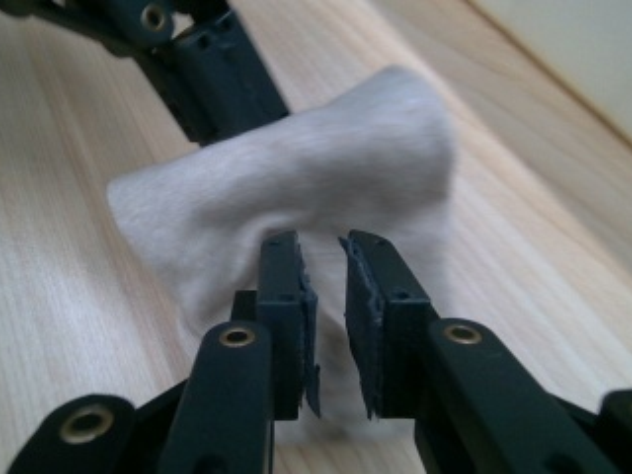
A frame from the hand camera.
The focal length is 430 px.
> How far away does the surface at x=311, y=216 sit from the point where this was shot?
91 mm.
> How far does the camera sit from the surface at x=465, y=105?
Looks like 179 mm.
> Checking: how far is the surface at x=311, y=216 from the surface at x=251, y=208?
I get 13 mm.
> Does the surface at x=251, y=208 sit beyond the 40 mm mark from the camera?
Yes.
> Using depth, how far is the surface at x=188, y=269 from the surface at x=465, y=105?
I get 139 mm.
> Please tell me whether the surface at x=153, y=149 or the surface at x=364, y=190 is farther from the camera.
The surface at x=153, y=149.
